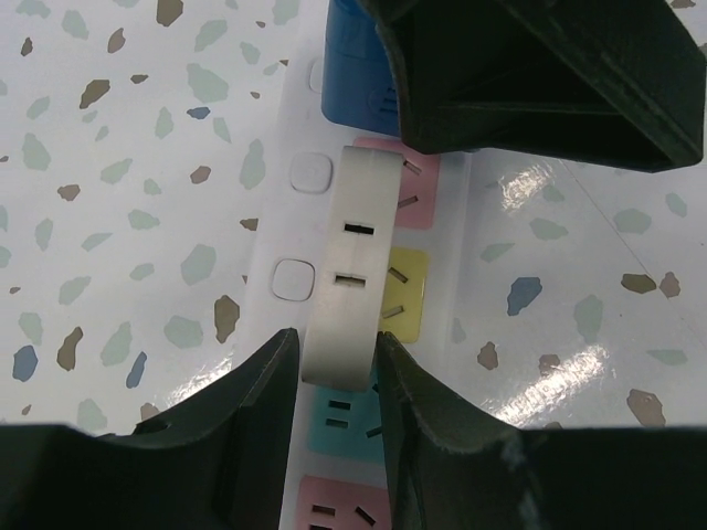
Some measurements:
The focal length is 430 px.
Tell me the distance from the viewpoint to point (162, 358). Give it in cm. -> 18.9 cm
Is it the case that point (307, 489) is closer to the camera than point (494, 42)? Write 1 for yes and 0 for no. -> 0
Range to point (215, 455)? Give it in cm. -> 6.1 cm
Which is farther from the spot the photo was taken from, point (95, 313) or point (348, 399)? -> point (95, 313)
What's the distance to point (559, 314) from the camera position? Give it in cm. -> 17.9 cm
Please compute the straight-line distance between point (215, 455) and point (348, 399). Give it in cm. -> 9.0 cm
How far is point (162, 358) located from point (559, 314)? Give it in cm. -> 17.2 cm
